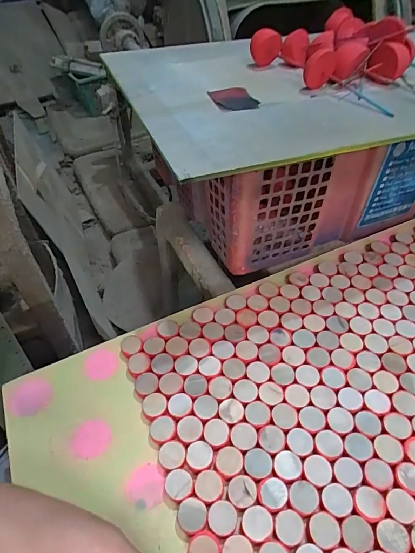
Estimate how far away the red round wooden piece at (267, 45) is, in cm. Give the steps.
Endpoints: (264, 28), (264, 67)
Physical size: about 4.8 cm
Apparent size = 67 - 28 = 39 px
Focal length: about 370 px
Depth = focal length * physical size / apparent size = 370 * 4.8 / 39 = 45.5 cm
